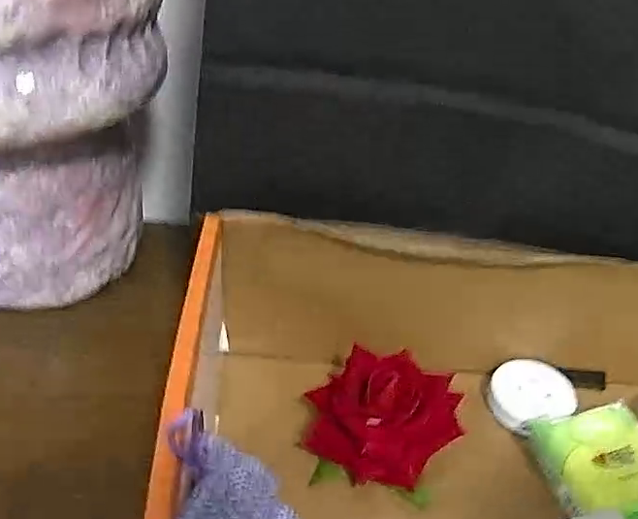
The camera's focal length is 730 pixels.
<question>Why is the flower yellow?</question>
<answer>It isn't yellow; it's red.</answer>
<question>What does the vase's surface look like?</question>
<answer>It has a mottled pattern of pale purple, pink and white.</answer>
<question>distance from camera to the mottled vase at (27, 95)? Roughly is fine.</question>
<answer>10 in</answer>
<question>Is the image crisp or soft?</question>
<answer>Soft</answer>
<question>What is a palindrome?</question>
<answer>A palindrome is a word or phrase that reads the same forwards and backwards.</answer>
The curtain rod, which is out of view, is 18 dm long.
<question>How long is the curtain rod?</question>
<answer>18 dm</answer>
